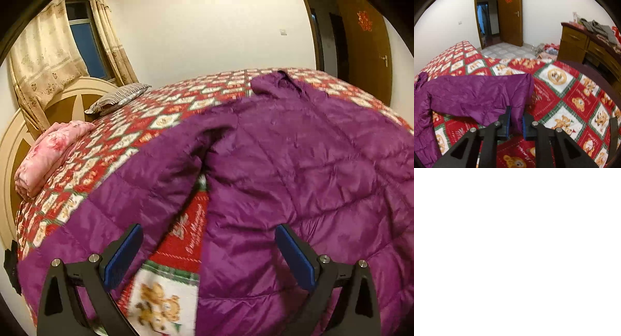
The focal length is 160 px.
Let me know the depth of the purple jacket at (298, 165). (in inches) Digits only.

6.4

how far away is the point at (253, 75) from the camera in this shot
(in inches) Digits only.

28.9

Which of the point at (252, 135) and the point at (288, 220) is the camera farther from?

point at (252, 135)

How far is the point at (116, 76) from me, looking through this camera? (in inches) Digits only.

51.2

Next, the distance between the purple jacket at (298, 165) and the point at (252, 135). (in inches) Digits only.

3.2

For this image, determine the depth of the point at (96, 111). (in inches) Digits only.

40.3

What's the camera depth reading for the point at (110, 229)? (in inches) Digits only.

6.5

